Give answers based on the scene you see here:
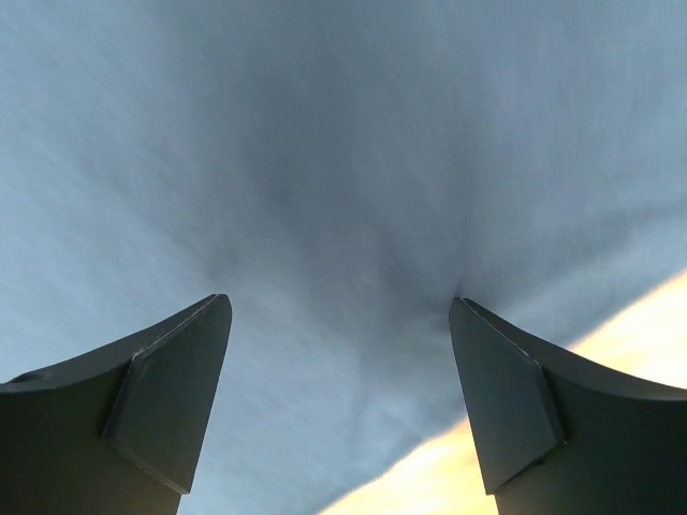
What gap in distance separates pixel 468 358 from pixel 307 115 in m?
0.091

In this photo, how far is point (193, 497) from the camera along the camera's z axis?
22.7 centimetres

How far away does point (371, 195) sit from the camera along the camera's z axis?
0.461 ft

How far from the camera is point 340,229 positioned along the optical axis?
0.482 ft

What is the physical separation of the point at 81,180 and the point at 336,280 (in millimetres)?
101

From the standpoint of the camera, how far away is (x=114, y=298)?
0.574ft

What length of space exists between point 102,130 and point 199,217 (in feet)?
0.142

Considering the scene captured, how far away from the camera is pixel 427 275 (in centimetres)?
15.0

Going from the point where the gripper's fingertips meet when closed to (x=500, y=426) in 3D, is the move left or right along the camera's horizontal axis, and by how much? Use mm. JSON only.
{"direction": "right", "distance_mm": 41}

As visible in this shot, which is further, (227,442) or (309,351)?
(227,442)

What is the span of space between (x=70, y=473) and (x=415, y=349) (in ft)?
0.395

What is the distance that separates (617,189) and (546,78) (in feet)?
0.135

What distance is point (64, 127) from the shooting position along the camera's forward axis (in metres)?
0.146

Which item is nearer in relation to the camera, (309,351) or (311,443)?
(309,351)

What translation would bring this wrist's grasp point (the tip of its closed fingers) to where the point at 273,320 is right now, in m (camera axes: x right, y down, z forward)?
(-0.026, 0.007, 0.018)

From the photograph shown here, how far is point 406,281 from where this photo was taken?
0.152m

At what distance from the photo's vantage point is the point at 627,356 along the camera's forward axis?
0.152 m

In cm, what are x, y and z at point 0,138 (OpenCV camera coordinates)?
(-12.5, -4.3, 15.1)

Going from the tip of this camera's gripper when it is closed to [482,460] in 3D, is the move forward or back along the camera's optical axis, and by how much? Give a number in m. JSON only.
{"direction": "back", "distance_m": 0.034}

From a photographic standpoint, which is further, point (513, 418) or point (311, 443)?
point (311, 443)

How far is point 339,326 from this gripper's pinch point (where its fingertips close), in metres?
0.018

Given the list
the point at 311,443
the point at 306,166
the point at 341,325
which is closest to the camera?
the point at 306,166

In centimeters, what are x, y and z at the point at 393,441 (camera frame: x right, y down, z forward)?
(2.1, 8.2, 18.7)

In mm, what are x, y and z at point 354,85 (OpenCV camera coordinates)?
(3, -52, 127)

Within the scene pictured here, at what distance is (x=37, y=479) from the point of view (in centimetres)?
6.2

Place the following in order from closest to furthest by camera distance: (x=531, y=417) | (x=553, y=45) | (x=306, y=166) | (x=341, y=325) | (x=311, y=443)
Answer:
1. (x=531, y=417)
2. (x=553, y=45)
3. (x=306, y=166)
4. (x=341, y=325)
5. (x=311, y=443)

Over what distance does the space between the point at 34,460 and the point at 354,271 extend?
4.23 inches
